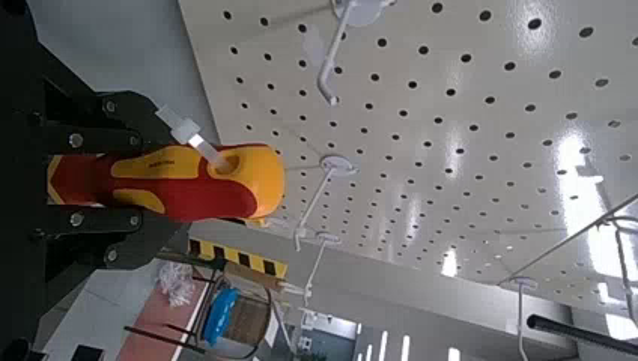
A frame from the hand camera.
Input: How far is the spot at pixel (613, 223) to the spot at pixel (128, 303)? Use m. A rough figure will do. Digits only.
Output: 2.25
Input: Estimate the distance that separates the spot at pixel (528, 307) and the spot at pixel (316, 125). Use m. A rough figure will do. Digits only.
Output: 2.44
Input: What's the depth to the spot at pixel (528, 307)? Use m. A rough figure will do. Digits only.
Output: 2.13
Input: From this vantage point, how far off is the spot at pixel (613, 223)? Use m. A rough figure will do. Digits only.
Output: 0.31
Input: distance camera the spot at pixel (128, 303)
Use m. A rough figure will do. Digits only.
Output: 1.92
